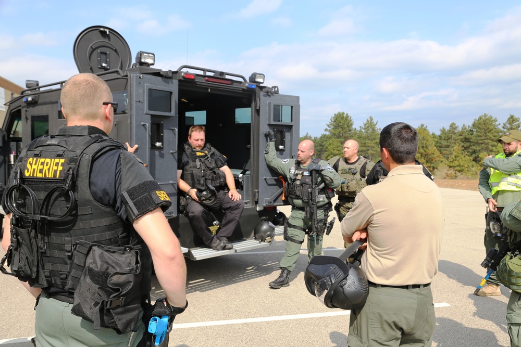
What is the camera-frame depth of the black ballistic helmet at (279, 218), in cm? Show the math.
Edges: (281, 211), (275, 225)
Physical size parallel to the image plane: about 22.9 cm
Apparent size = sqrt((281 - 275)^2 + (225 - 211)^2) = 15 px
Focal length: about 420 px
Distance = focal length * physical size / apparent size = 420 * 22.9 / 15 = 641.2 cm
